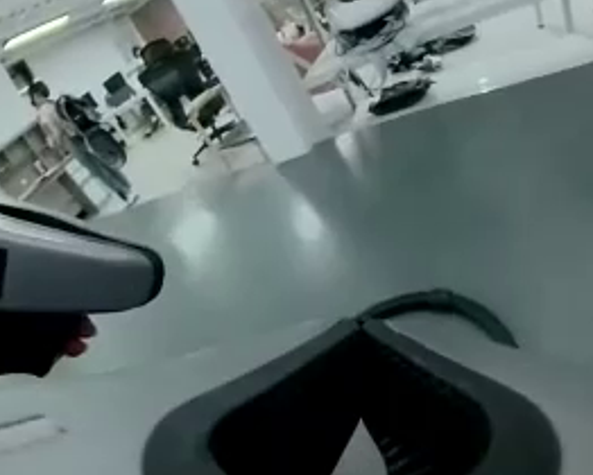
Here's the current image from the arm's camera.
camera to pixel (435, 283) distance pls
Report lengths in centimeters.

77.7 cm

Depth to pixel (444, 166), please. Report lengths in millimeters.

1012 mm

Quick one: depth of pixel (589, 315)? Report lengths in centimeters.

52.2 cm

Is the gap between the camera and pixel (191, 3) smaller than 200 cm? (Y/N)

Y

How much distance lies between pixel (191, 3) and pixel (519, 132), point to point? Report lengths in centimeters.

132.0 cm

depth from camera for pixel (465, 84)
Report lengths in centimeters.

146.3 cm

